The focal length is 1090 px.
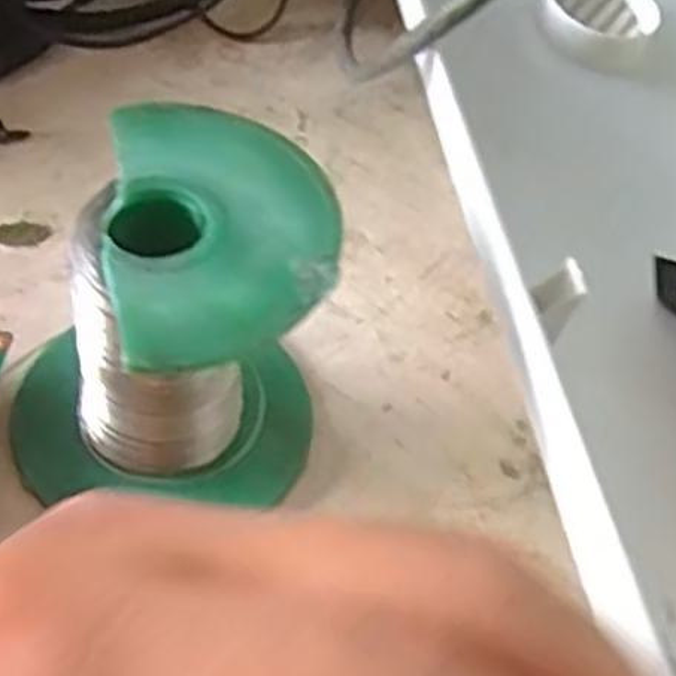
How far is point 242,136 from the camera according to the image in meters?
0.227

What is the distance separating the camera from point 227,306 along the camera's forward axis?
0.196 meters

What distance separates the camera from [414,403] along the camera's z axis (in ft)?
0.877

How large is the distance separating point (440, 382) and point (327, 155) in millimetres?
83

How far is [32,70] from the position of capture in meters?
0.325

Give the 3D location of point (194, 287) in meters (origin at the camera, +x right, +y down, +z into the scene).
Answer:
(-0.026, -0.009, 0.197)

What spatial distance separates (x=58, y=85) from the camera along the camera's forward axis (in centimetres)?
32.1

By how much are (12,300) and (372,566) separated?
0.601 feet

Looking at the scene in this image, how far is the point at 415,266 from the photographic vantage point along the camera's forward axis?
29.5 centimetres

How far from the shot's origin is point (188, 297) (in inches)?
7.71

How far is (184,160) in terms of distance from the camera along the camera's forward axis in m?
0.219

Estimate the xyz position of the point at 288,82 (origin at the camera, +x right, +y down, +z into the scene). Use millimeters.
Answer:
(-15, -77, 338)

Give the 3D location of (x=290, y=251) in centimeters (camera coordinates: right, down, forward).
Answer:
(-0.9, -1.6, 20.5)

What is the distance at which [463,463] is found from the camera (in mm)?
257

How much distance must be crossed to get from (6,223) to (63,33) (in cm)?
7.4
